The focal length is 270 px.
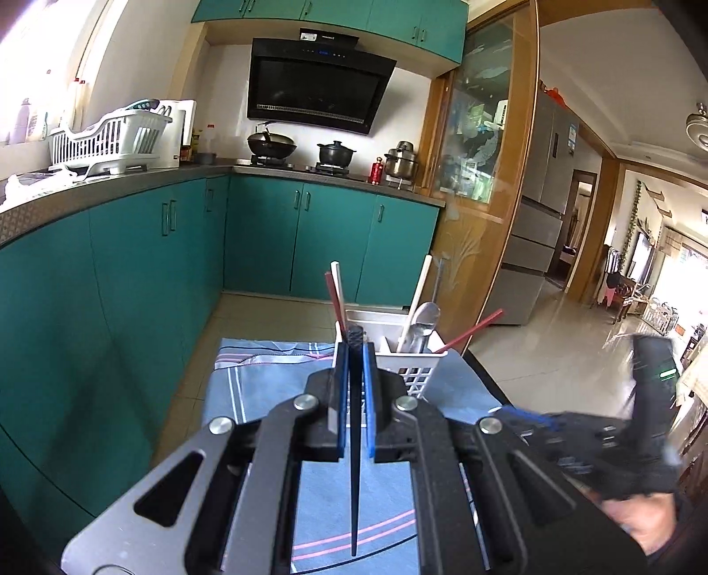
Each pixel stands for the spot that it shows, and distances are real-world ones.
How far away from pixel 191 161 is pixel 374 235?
3.960ft

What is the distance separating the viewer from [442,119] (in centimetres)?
163.5

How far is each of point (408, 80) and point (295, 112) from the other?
927 millimetres

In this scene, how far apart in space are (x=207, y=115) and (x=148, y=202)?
145.7 cm

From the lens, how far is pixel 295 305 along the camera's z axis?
5.325 feet

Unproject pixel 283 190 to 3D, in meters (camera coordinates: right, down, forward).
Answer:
(-0.385, -0.488, 1.389)

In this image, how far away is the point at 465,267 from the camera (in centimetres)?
135.7

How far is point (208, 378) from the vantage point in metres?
0.933

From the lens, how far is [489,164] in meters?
1.193

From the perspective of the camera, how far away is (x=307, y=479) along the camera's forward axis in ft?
0.906

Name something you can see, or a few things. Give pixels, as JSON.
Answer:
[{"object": "black chopstick", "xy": [354, 465]}]

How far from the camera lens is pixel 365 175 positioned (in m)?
1.920

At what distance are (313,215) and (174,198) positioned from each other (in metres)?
0.860

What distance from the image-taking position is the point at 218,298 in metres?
1.431

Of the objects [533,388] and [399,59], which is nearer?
[533,388]

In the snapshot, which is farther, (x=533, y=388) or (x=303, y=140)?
(x=303, y=140)

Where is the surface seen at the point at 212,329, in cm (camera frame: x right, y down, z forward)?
(-70.9, 24.6, 121.7)

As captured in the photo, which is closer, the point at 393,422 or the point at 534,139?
the point at 393,422
